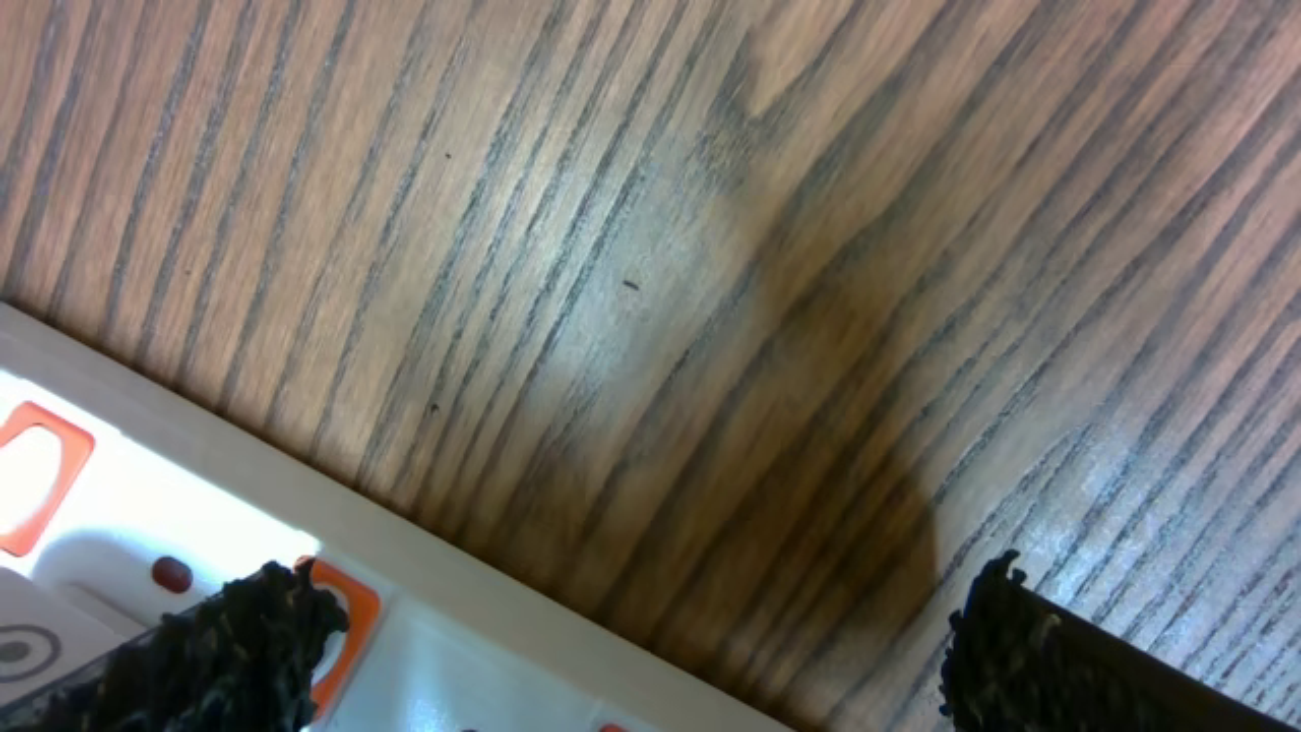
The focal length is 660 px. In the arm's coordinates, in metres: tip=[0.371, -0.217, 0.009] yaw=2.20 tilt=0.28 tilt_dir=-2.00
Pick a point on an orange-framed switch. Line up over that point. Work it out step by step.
Orange-framed switch: pixel (43, 417)
Spot straight below the gripper: (660, 542)
Gap right in the picture ~ -0.102 m
Gap up in the picture ~ 0.021 m
Picture right, in the arm's axes = (cos(yaw), sin(yaw)) = (cos(2.20), sin(2.20)) = (-0.589, 0.808)
Picture up, in the arm's axes = (-sin(yaw), cos(yaw)) = (-0.808, -0.589)
Move = gap right * picture right + gap up * picture up = -0.102 * (-0.589, 0.808) + 0.021 * (-0.808, -0.589) = (0.043, -0.095) m
Goal = tip + move = (0.371, -0.217) + (0.043, -0.095) = (0.414, -0.312) m
Distance to move = sqrt(0.043**2 + (-0.095)**2) = 0.104 m
Lined up before moving (within 0.02 m)? 0.104 >= 0.02, so no
